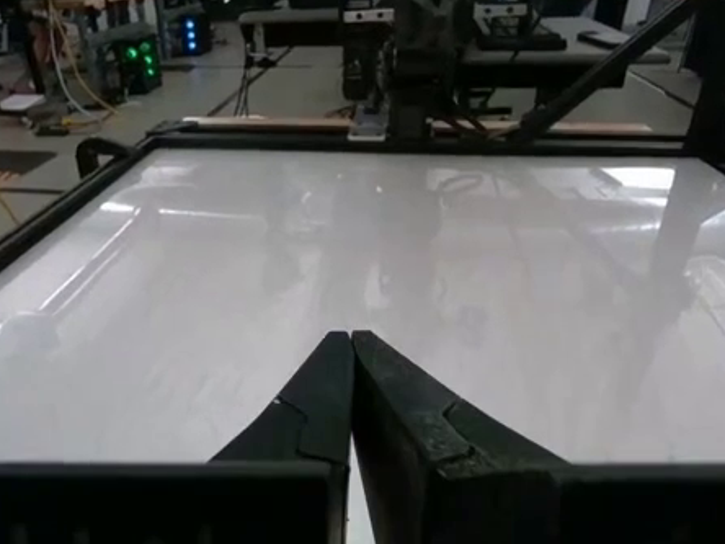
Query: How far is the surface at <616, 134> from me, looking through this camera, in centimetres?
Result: approx. 74.7 centimetres
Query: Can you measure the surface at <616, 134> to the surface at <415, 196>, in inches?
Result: approx. 13.3 inches
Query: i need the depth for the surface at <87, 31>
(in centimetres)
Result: approx. 433.5 centimetres
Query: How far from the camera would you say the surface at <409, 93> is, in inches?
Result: approx. 27.6 inches
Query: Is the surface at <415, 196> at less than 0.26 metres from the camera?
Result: no
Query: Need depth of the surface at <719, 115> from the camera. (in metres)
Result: approx. 0.672 metres
